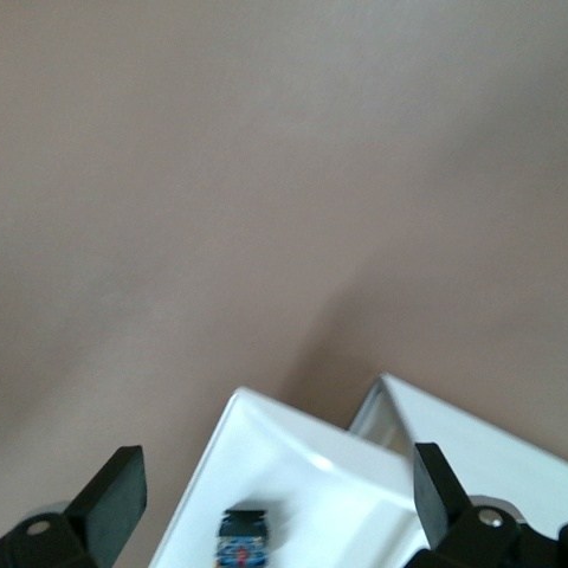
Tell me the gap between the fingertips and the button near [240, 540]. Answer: 8 in
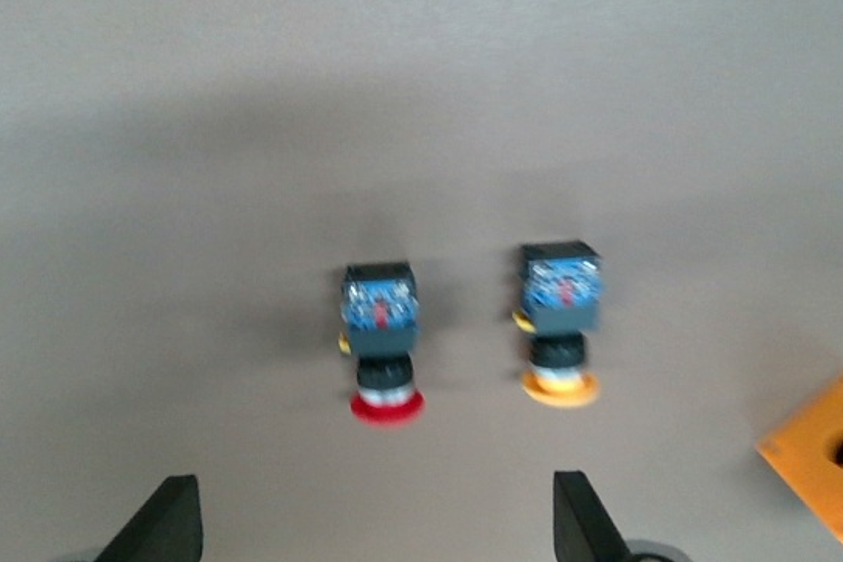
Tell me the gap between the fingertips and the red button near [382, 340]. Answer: 5 in
